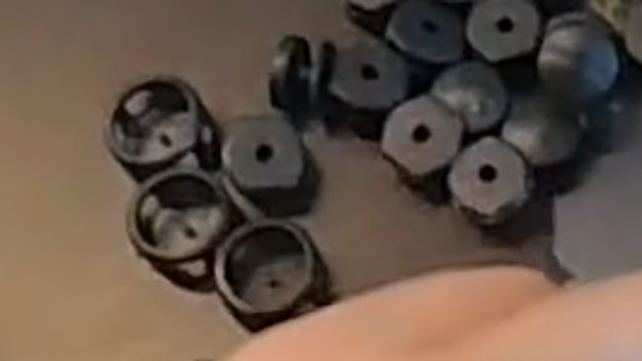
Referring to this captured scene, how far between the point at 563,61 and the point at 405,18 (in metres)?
0.031

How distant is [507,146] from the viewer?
24.7cm

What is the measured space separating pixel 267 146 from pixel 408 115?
0.079ft

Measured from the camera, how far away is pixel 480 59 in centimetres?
25.4

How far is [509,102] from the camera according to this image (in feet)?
0.825

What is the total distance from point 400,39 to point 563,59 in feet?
0.097

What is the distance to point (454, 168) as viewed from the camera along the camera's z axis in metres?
0.248

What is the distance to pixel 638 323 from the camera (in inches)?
7.44

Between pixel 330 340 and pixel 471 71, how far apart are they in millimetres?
71

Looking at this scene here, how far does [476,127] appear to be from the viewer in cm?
24.9

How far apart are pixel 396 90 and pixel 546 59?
2.7cm

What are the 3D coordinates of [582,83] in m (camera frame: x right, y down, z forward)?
(0.043, -0.016, 0.242)

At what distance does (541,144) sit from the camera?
24.8 centimetres

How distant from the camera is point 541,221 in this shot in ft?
0.810

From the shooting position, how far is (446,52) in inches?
10.05

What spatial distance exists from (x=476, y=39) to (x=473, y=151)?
0.069ft

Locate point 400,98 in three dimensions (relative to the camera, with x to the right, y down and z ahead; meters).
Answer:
(0.013, -0.014, 0.252)

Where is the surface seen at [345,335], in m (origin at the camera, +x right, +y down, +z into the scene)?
(0.003, 0.020, 0.199)
